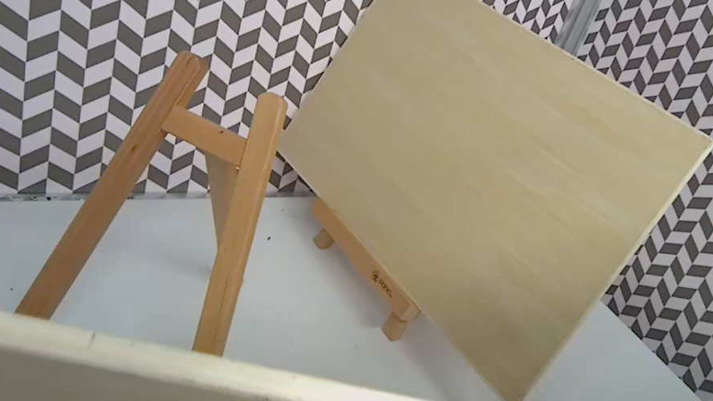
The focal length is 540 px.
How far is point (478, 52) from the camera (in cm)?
52.3
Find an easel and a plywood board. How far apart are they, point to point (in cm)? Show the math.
Easel: at (239, 159), depth ~ 34.6 cm
Plywood board: at (492, 165), depth ~ 48.8 cm
Difference in the image plane ~ 18.8 cm
Depth difference = 48.8 - 34.6 = 14.2 cm
Distance = sqrt(difference in the image plane**2 + depth difference**2) = sqrt(18.8**2 + 14.2**2) = 23.6 cm
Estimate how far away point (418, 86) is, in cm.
54.6
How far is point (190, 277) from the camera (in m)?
0.56
